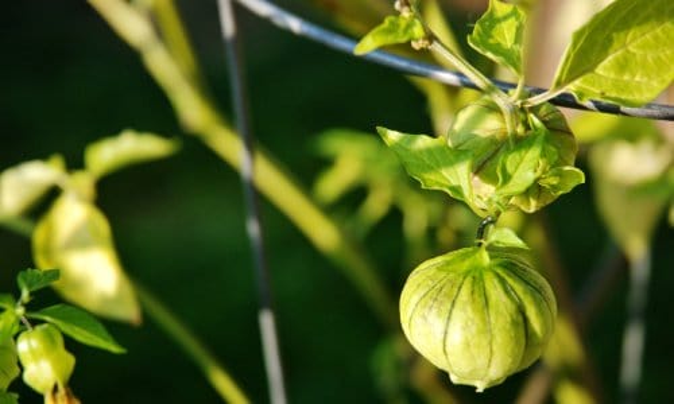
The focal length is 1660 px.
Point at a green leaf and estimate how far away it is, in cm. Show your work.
Position in the image: (433, 162)
Edge pixels: (378, 128), (471, 187)
Size in pixels = √((471 - 378)² + (187 - 128)²) = 110 px
Real size ≈ 3.1 cm
Depth = focal length · real size / size in pixels = 1660 · 3.1 / 110 = 46.8 cm
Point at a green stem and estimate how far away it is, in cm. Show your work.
Position in the image: (479, 82)
Edge pixels: (430, 35), (515, 119)
Size in pixels = √((515 - 430)² + (119 - 35)²) = 120 px
Real size ≈ 3.3 cm
Depth = focal length · real size / size in pixels = 1660 · 3.3 / 120 = 45.6 cm
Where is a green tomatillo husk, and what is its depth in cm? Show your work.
Position in the image: (479, 314)
Edge pixels: (401, 306), (553, 321)
Size in pixels = √((553 - 401)² + (321 - 306)²) = 153 px
Real size ≈ 4.3 cm
Depth = focal length · real size / size in pixels = 1660 · 4.3 / 153 = 46.7 cm
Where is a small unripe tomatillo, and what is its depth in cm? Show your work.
Position in the image: (45, 358)
Edge pixels: (35, 326), (50, 391)
Size in pixels = √((50 - 35)² + (391 - 326)²) = 67 px
Real size ≈ 1.9 cm
Depth = focal length · real size / size in pixels = 1660 · 1.9 / 67 = 47.1 cm
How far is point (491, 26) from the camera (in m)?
0.461
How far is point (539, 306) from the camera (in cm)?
46.5
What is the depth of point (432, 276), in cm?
46.4
